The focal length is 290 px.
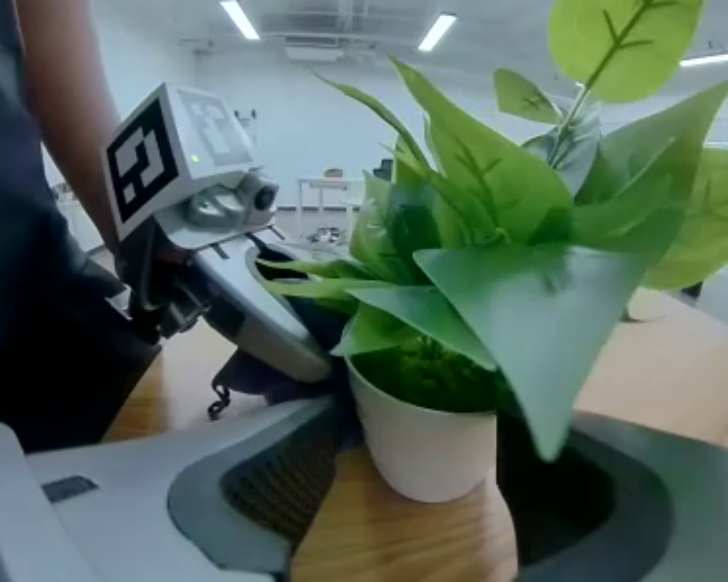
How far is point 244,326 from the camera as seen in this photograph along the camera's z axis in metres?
0.16

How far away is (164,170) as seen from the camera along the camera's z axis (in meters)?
0.14

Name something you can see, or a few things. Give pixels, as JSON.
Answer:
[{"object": "leaf", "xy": [557, 277]}, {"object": "white pot", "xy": [427, 435]}]

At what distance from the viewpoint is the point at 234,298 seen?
0.15 m

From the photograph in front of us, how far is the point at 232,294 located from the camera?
0.507 ft
